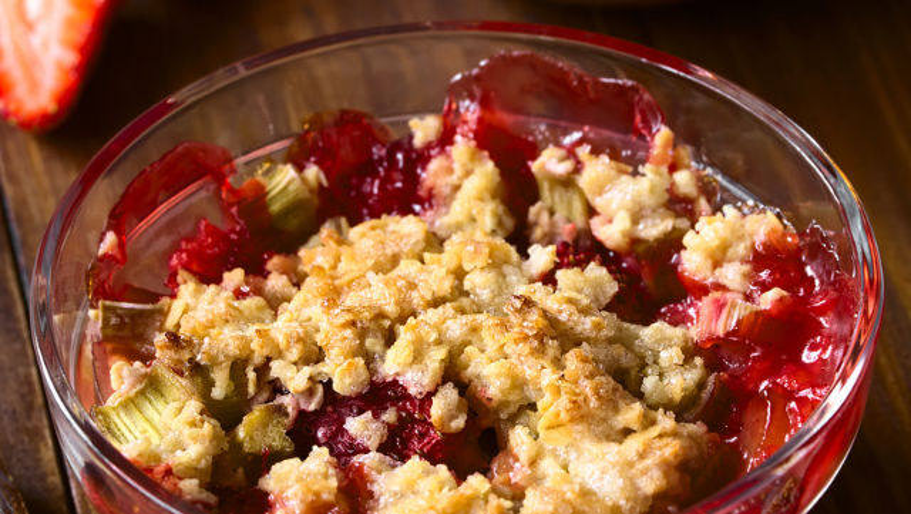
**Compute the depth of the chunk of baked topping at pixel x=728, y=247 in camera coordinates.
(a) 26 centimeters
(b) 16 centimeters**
(a)

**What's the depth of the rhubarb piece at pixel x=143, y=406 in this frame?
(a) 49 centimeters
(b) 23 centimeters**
(b)

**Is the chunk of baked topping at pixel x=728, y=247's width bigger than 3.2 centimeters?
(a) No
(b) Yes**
(a)

